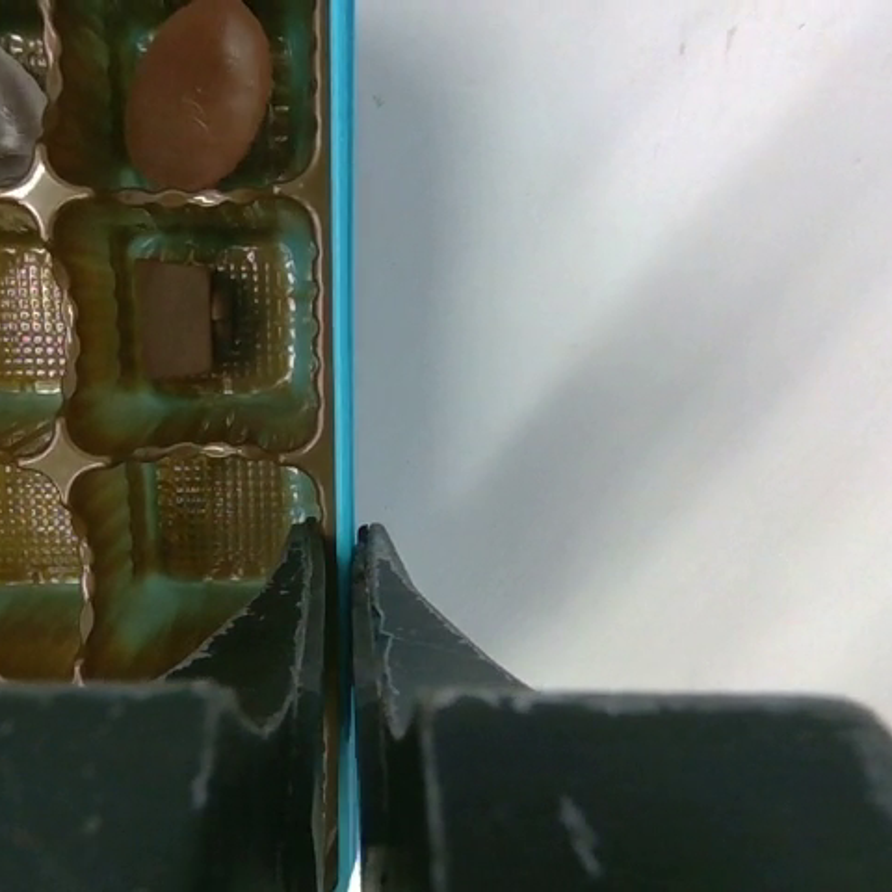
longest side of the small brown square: 1 inch
